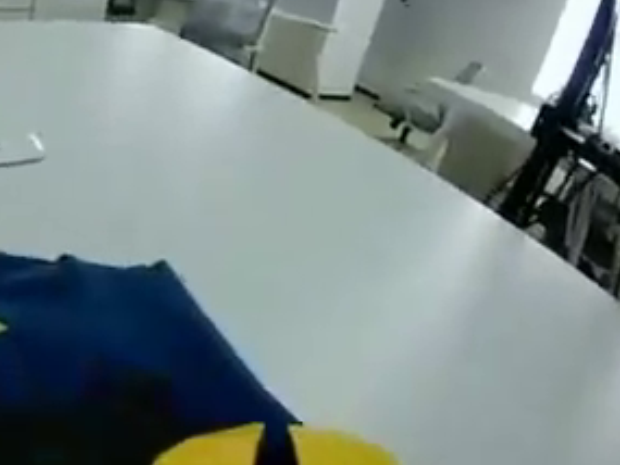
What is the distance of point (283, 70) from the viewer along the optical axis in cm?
400.8

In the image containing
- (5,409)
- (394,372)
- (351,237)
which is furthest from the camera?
(351,237)

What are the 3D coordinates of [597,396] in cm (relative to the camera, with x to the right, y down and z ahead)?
(21.8, 12.1, 28.0)

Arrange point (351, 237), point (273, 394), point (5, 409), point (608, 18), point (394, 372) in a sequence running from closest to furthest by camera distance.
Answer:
point (5, 409) < point (273, 394) < point (394, 372) < point (351, 237) < point (608, 18)

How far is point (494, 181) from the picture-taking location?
8.214 feet

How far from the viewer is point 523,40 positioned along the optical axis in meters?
4.14

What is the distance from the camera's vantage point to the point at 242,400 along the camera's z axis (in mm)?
177

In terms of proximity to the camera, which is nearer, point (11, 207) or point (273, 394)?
point (273, 394)

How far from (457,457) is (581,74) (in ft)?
2.17

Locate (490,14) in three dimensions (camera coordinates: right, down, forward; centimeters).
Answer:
(197.2, -232.1, 425.4)

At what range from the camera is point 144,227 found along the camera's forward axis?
0.904ft

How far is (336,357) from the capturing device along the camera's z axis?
0.23 metres

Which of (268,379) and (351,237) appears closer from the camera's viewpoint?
(268,379)

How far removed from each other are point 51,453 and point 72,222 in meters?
0.16

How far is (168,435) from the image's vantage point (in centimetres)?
15.3

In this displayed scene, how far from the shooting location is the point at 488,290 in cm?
36.1

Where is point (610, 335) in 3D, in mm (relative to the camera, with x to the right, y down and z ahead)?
(297, 99, 372)

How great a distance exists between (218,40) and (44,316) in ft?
8.31

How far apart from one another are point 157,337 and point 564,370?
11.24 inches

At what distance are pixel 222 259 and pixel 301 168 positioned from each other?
0.630 ft

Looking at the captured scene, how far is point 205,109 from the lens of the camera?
509mm

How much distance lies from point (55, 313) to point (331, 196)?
0.28 meters

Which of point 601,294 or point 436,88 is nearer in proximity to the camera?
point 601,294
